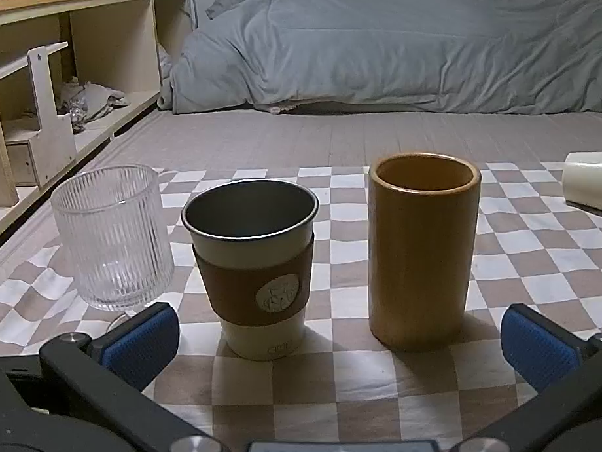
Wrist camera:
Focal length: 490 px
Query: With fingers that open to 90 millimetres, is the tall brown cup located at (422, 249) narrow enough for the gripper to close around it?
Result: yes
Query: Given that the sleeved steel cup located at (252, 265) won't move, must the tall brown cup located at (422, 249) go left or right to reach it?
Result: left
